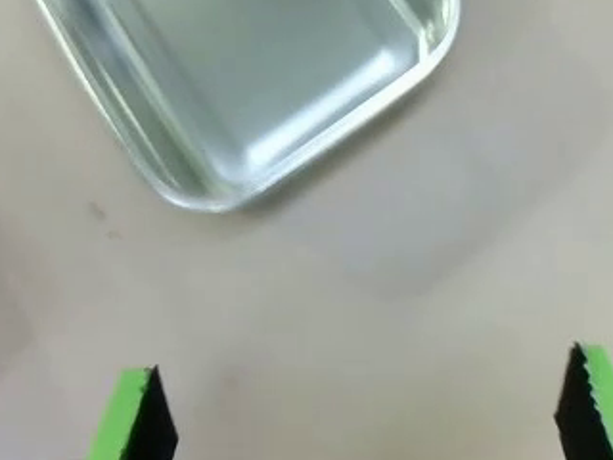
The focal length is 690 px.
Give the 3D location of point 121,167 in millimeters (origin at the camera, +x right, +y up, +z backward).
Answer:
(-81, 27, -296)

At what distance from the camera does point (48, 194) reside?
0.988 ft

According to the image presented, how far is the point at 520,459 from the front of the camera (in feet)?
0.865

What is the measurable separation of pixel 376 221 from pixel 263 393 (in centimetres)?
8.5

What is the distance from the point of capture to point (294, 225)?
0.283 metres

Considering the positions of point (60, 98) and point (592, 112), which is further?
point (60, 98)

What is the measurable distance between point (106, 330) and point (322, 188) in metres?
0.113

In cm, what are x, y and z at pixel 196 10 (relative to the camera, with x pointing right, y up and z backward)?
(-4.9, 9.6, -29.3)

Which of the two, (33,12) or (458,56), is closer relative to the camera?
(458,56)

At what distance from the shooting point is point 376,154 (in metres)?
0.279

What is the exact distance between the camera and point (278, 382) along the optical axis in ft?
0.921

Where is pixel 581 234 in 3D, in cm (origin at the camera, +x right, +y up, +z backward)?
(11.0, -0.3, -26.4)

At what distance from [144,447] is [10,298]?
0.207m

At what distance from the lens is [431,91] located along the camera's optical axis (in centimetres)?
27.7

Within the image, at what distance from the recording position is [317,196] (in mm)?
282

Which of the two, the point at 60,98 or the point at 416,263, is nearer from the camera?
the point at 416,263

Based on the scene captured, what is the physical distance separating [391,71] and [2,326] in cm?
20.9

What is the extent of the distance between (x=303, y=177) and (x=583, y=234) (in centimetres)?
11.6

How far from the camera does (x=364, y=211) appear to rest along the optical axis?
0.279 metres

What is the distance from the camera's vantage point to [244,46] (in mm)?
288

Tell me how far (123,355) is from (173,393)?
2.8 centimetres
